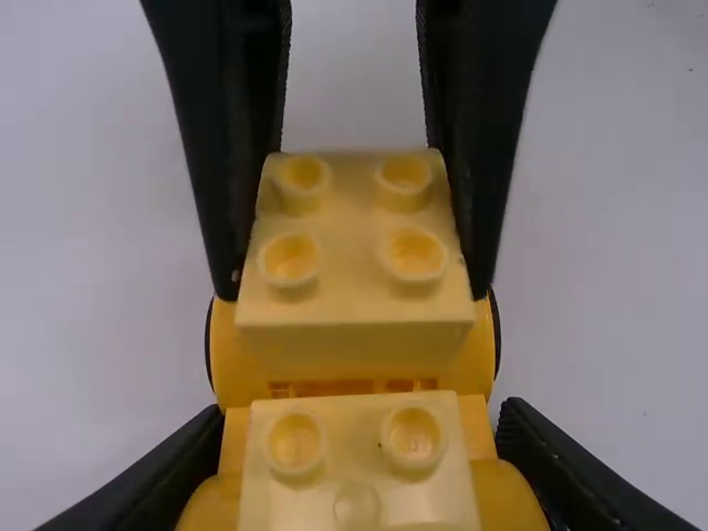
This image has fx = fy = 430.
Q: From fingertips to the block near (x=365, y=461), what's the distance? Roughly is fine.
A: Right now, the block near (x=365, y=461) is 4 cm from the gripper tips.
